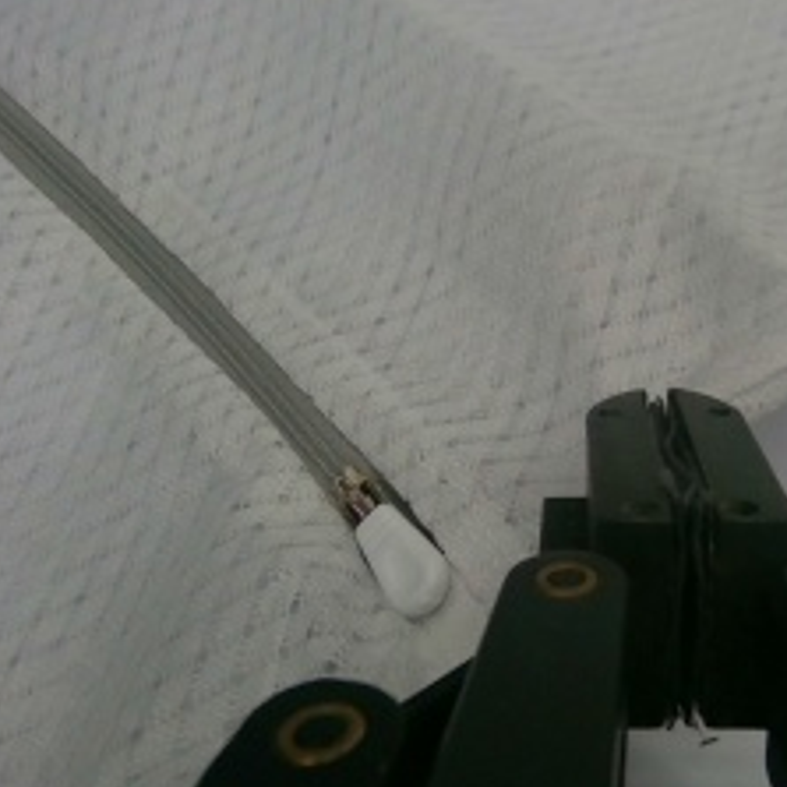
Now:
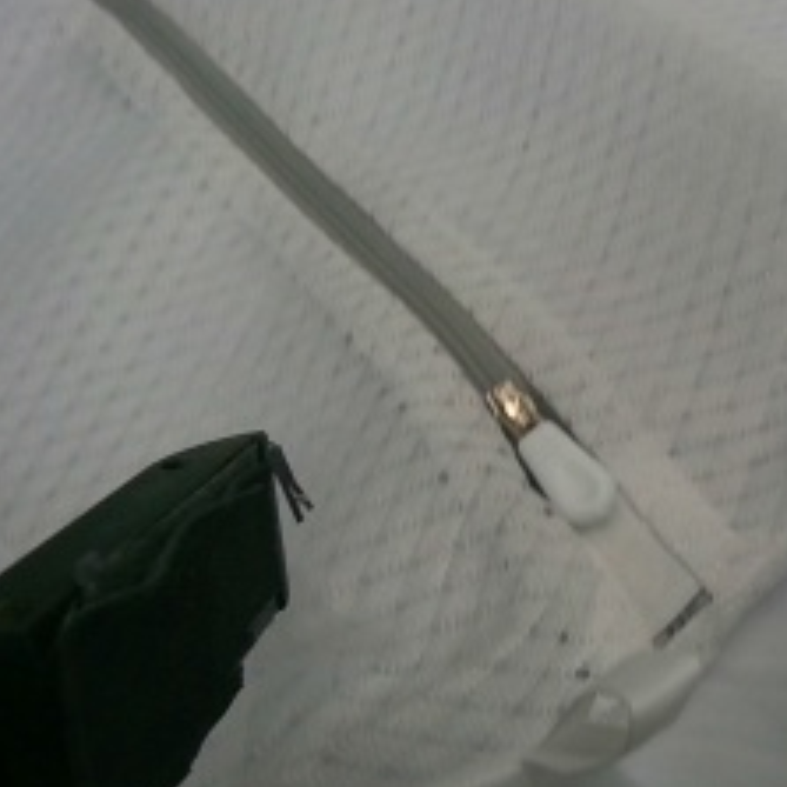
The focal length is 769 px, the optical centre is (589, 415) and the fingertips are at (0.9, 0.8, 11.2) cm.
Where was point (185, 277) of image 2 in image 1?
[13, 368]
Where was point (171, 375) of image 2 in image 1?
[4, 482]
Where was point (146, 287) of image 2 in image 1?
out of view
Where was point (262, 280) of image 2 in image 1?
[100, 369]
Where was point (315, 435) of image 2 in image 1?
[160, 543]
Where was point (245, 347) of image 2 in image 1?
[84, 446]
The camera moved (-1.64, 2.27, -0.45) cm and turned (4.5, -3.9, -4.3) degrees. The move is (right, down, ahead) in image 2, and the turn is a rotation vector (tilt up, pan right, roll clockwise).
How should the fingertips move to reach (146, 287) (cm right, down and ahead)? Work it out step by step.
In image 1: out of view, so can't triangulate
Estimated depth ≈ 16.6 cm
Right of the camera = (x - centre x) · depth / focal length = (146 - 589) · 16.6 / 769 = -9.6 cm
Down from the camera = (y - centre y) · depth / focal length = (287 - 415) · 16.6 / 769 = -2.8 cm
Offset = (right, down, depth) - fingertips = (-9.6, -2.8, 16.6) - (0.9, 0.8, 11.2) = (-10.5, -3.6, 5.4) cm
Would the fingertips close on that exact spot? no
